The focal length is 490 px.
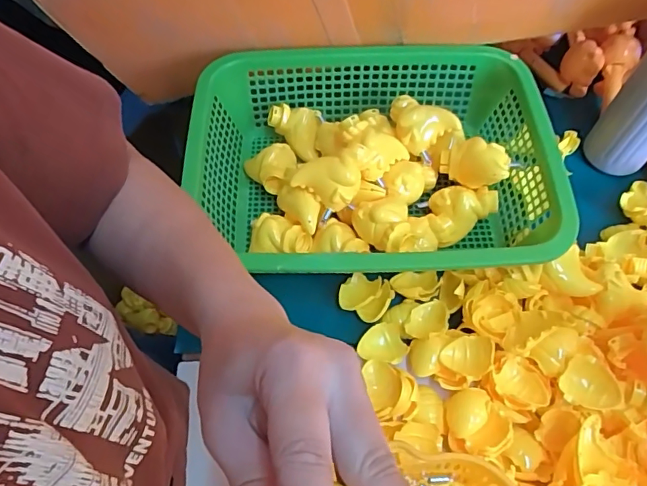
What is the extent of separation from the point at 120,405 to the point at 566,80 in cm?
59.3

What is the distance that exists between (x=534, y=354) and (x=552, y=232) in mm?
106

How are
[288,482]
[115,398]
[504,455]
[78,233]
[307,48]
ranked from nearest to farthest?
[288,482] → [115,398] → [78,233] → [504,455] → [307,48]

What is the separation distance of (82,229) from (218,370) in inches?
6.37

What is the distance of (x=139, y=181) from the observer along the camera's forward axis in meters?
0.340

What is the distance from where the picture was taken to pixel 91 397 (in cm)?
23.7

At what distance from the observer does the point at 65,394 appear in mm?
225

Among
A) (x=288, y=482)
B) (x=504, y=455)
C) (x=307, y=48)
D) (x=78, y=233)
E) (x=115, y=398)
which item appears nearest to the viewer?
(x=288, y=482)

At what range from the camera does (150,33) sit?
1.711ft

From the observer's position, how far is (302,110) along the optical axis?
21.49 inches

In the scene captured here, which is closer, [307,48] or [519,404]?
[519,404]

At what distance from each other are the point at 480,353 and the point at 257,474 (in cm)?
27.5

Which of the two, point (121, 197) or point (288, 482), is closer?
point (288, 482)

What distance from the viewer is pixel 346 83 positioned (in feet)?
1.825

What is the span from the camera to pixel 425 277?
490 mm

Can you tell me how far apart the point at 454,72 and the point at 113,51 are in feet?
1.252

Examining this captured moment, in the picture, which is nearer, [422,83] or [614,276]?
[614,276]

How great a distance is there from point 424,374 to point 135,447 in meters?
0.251

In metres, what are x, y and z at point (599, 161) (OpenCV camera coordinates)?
(0.306, -0.091, 0.543)

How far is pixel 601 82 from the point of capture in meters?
0.601

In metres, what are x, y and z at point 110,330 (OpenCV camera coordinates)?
(-0.116, 0.048, 0.267)

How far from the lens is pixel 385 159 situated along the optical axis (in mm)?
501

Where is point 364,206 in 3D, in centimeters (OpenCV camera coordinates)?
(3.9, -3.5, 46.3)
